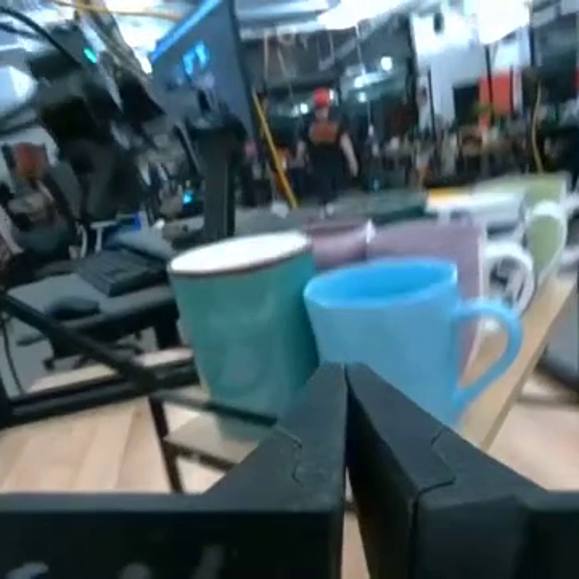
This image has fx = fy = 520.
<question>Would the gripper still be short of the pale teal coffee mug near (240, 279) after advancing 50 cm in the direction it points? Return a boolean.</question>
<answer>False</answer>
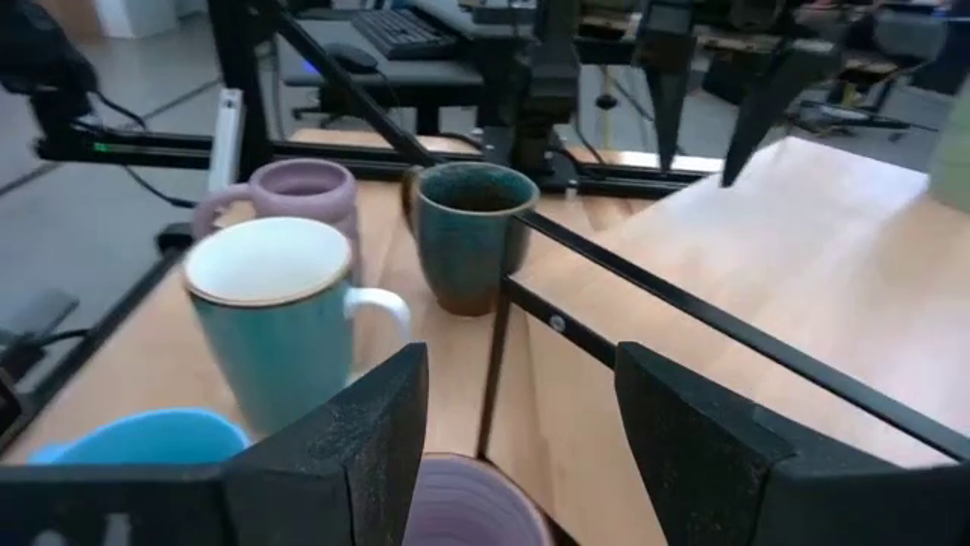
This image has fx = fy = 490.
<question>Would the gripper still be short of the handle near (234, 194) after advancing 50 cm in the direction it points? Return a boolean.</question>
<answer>False</answer>
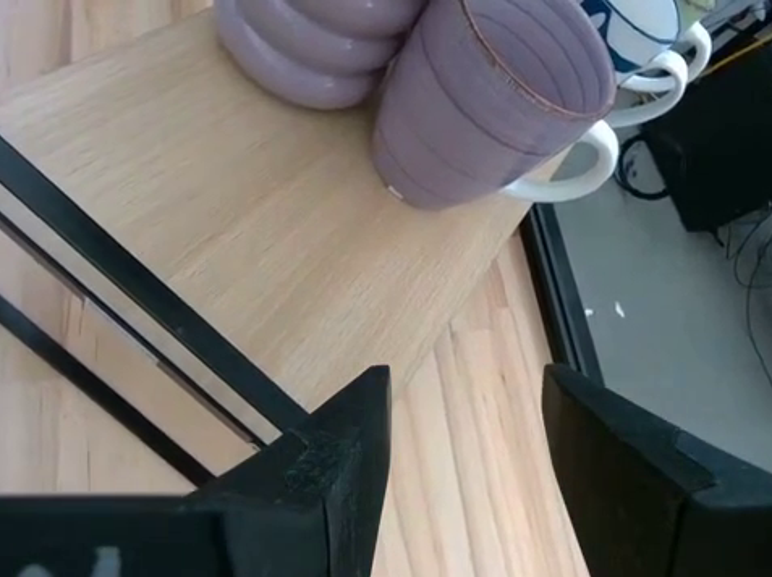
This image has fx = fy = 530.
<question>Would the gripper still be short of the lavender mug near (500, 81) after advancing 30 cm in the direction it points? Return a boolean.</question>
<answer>False</answer>
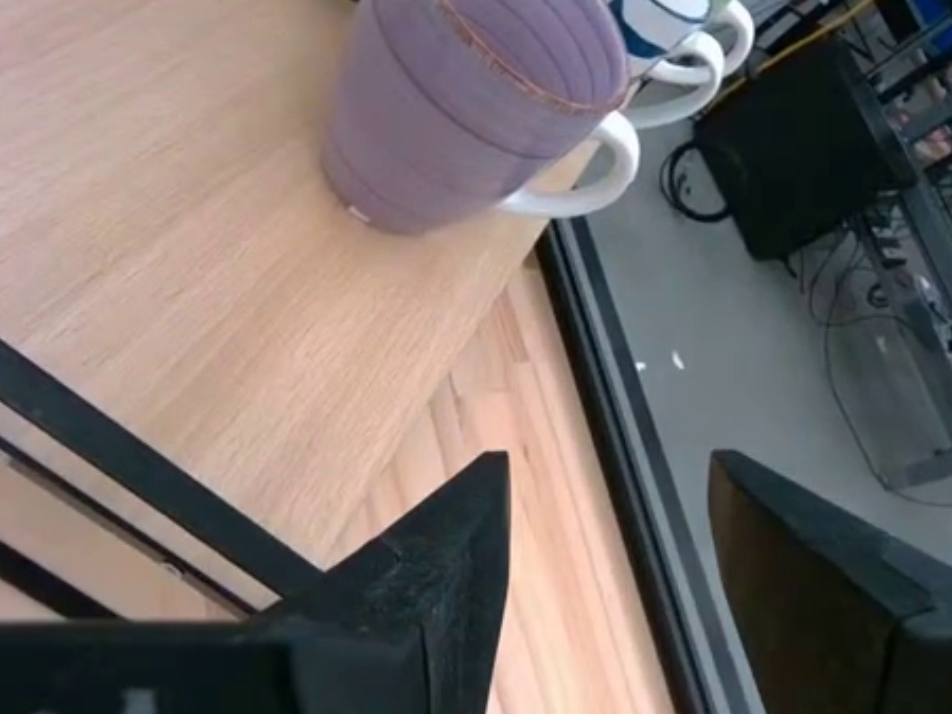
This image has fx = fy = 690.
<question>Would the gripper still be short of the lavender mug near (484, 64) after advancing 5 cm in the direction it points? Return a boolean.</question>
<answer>True</answer>
